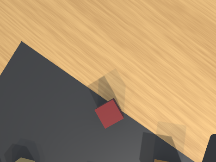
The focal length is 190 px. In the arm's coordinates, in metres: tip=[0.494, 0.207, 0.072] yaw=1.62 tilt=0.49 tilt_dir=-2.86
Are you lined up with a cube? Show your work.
Cube: pixel (109, 113)
Going straight down, the gripper lands at: (112, 116)
Error right in the image ≈ -0.003 m
Error up in the image ≈ 0.004 m
Image right, in the arm's axes = (cos(yaw), sin(yaw)) = (cos(1.62), sin(1.62)) = (-0.049, 0.999)
Image up, in the arm's axes = (-sin(yaw), cos(yaw)) = (-0.999, -0.049)
Move = error right × image right + error up × image up = -0.003 × (-0.049, 0.999) + 0.004 × (-0.999, -0.049) = (-0.004, -0.003) m
Target = tip + move = (0.494, 0.207) + (-0.004, -0.003) = (0.490, 0.204) m
Distance to move = √((-0.004)² + (-0.003)²) = 0.005 m
Lined up (within 0.02 m)? 0.005 < 0.02, so yes
